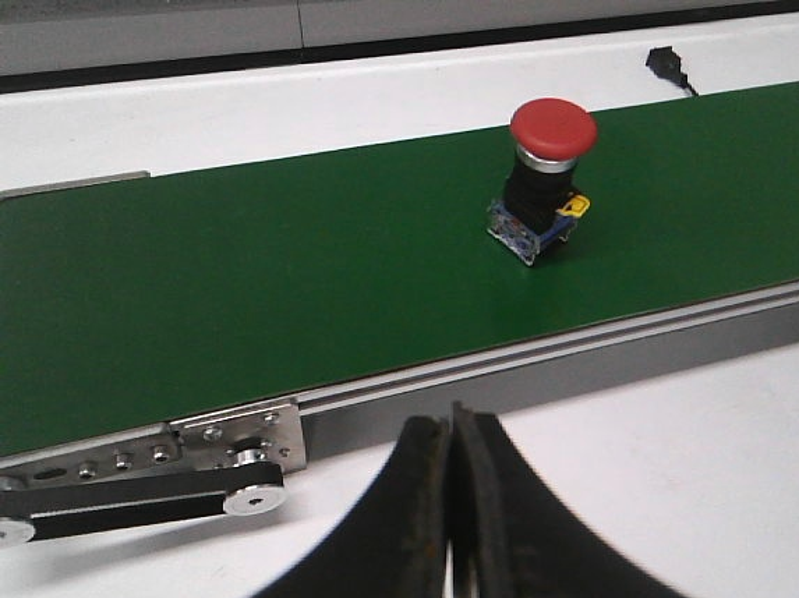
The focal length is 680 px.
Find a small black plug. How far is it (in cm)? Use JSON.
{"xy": [664, 62], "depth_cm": 56.3}
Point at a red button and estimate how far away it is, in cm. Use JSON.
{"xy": [550, 126], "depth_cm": 28.3}
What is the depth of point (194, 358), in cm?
30.4
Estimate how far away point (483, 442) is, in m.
0.106
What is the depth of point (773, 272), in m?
0.353
